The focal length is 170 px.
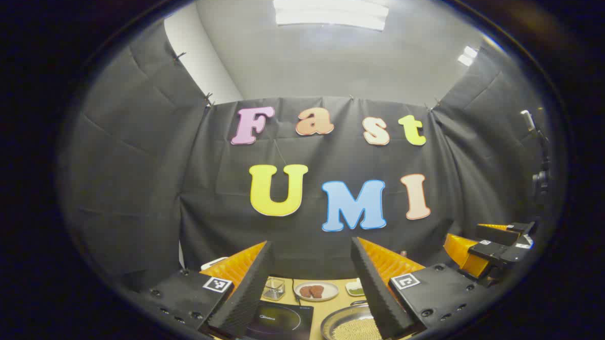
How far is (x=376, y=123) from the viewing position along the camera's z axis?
1.057m

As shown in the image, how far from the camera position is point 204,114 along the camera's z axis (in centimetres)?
118.9

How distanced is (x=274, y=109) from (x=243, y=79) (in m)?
1.928

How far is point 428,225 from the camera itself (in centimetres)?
73.6

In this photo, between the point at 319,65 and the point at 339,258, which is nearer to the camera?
the point at 339,258

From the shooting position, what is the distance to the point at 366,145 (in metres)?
0.989

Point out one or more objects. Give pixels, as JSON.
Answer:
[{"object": "induction cooktop", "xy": [280, 322]}, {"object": "small glass jar", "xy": [275, 288]}, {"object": "pot", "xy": [350, 331]}]

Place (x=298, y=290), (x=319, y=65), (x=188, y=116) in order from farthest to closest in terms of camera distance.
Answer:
1. (x=319, y=65)
2. (x=188, y=116)
3. (x=298, y=290)

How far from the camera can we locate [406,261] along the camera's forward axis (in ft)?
0.257

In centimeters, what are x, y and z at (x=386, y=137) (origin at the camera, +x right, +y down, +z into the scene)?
(58.4, -25.3, 99.9)

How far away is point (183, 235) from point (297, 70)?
9.163 feet

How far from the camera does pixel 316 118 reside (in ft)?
3.634

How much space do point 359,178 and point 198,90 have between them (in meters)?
1.534

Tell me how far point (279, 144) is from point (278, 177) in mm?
257

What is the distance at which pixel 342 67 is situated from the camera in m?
2.006

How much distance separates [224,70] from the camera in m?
2.006

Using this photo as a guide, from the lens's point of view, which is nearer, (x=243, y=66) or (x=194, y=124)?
(x=194, y=124)

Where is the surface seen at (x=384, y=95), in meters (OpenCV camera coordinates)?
(1.500, -1.573, 2.427)
